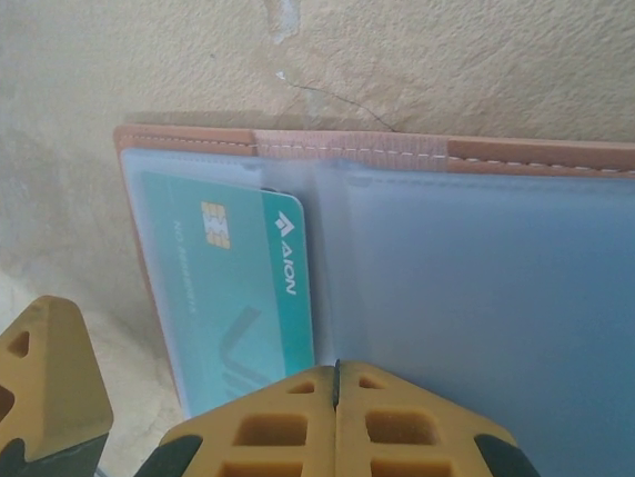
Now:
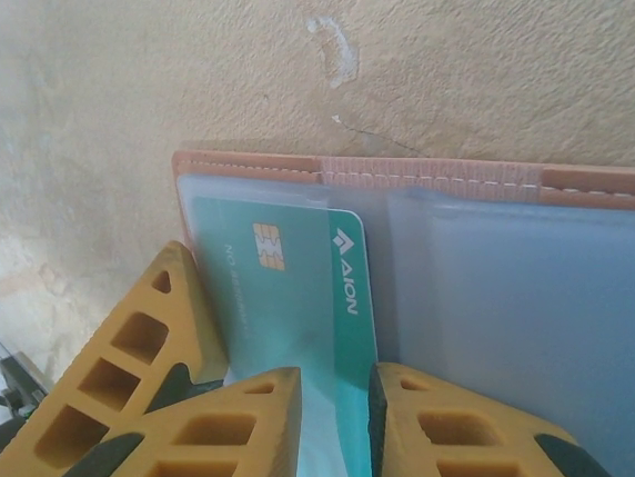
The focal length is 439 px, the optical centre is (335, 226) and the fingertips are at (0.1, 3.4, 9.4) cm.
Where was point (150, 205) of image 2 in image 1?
[104, 175]
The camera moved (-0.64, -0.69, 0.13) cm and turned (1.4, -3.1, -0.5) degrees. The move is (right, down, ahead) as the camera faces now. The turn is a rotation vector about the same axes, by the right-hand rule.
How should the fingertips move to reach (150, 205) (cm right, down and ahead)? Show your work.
In image 1: (104, 175)
Lens distortion: small
With the camera's turn undone = (104, 175) rotated by (-1.4, 3.1, 0.5) degrees = (134, 185)
Shift in y = 185 - 205 = -20 px
Pixels from centre = 185 - 226 = -41 px
Depth = (focal length × move down - pixels from centre × move ahead) / shift = (439 × (-0.69) - (-41) × 0.13) / (-20) = (-302.91 - (-5.33)) / (-20) = -297.58 / (-20) = 14.9 cm
Right of the camera = (x - centre x) × depth / focal length = (150 - 335) × 14.9 / 439 = -6.3 cm
Down from the camera = (y - centre y) × depth / focal length = (205 - 226) × 14.9 / 439 = -0.7 cm
From the fingertips = (right, down, depth) - fingertips = (-6.3, -0.7, 14.9) - (0.1, 3.4, 9.4) = (-6.4, -4.1, 5.5) cm
Would the fingertips close on that exact spot? no
